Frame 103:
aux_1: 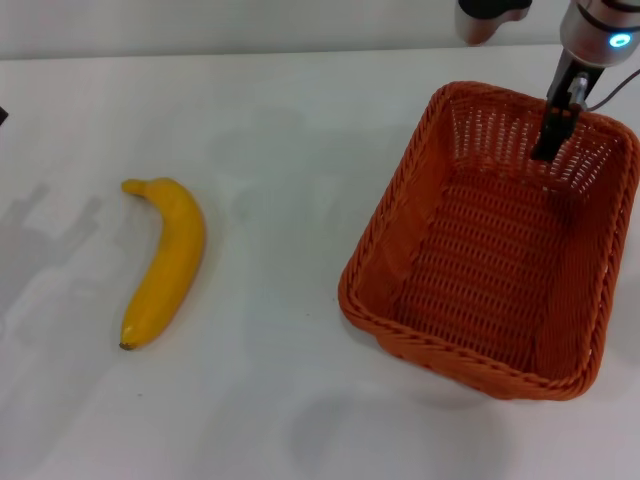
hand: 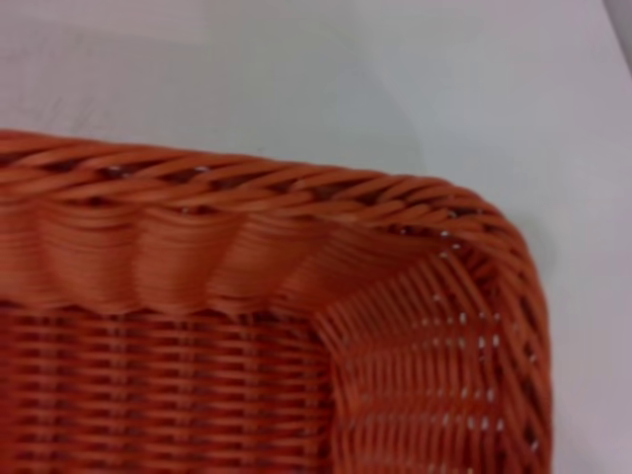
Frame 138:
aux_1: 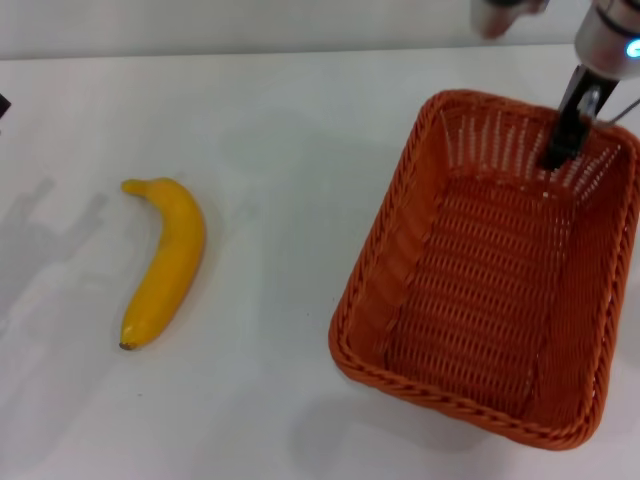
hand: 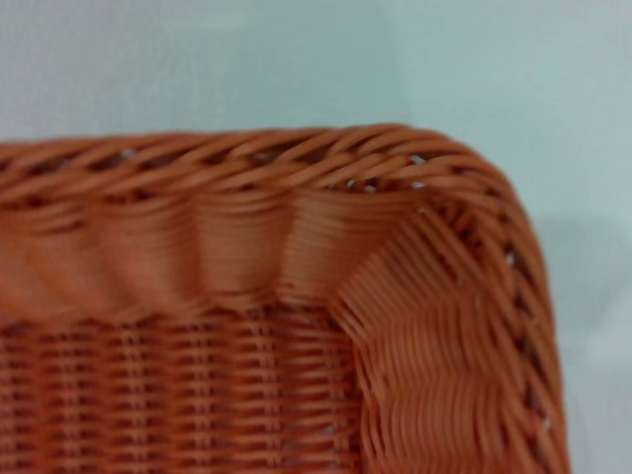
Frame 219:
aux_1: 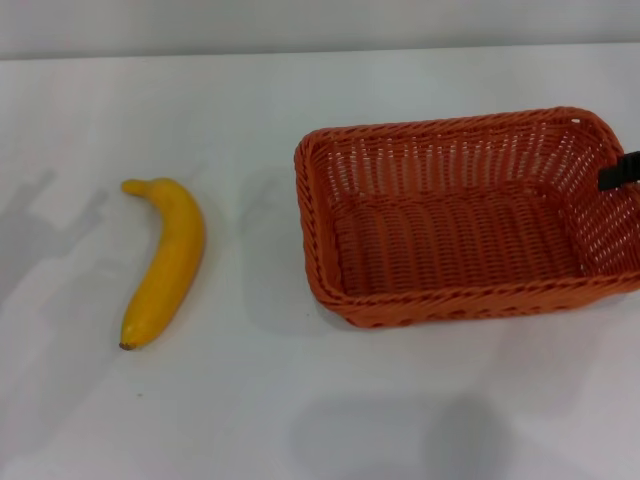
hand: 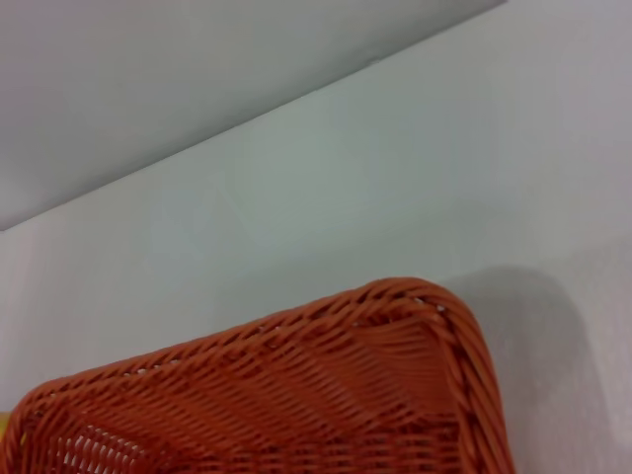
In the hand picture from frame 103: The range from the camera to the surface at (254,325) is 23.1 centimeters.
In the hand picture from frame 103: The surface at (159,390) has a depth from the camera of 21.8 centimeters.
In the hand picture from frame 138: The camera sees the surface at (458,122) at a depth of 27.4 centimeters.
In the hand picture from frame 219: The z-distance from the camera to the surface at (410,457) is 28.4 centimeters.
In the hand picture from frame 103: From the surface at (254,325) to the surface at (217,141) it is 7.6 centimeters.
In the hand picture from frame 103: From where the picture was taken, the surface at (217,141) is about 24.4 centimeters away.
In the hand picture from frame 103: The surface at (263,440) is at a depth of 22.7 centimeters.
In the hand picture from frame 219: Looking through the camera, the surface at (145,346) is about 45.2 centimeters away.
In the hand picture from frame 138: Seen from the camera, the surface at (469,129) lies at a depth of 27.4 centimeters.
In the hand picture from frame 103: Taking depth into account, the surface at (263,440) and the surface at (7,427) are 8.8 centimeters apart.
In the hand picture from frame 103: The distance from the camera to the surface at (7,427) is 20.2 centimeters.
